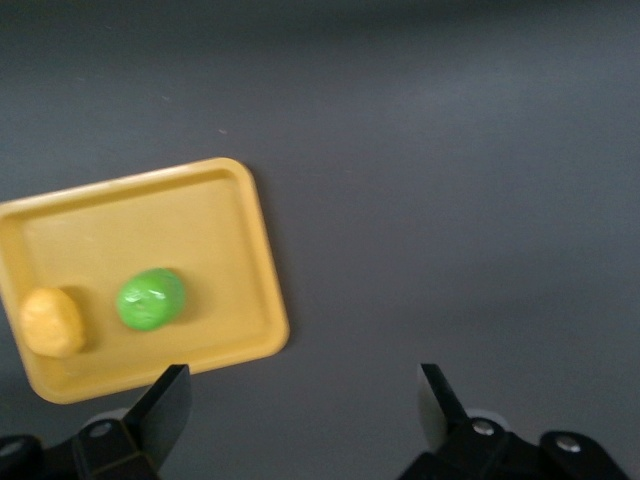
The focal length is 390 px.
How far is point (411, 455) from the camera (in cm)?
57.7
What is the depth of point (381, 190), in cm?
53.1
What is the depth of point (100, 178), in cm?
50.0
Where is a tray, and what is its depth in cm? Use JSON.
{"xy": [200, 216], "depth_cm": 51.7}
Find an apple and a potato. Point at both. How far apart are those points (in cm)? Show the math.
Apple: pixel (150, 298), depth: about 46.7 cm
Potato: pixel (52, 323), depth: about 47.1 cm
Offset in the image plane: about 12.7 cm
Depth offset = 47.1 - 46.7 = 0.4 cm
Straight-line distance = sqrt(offset in the image plane^2 + depth offset^2) = sqrt(12.7^2 + 0.4^2) = 12.7 cm
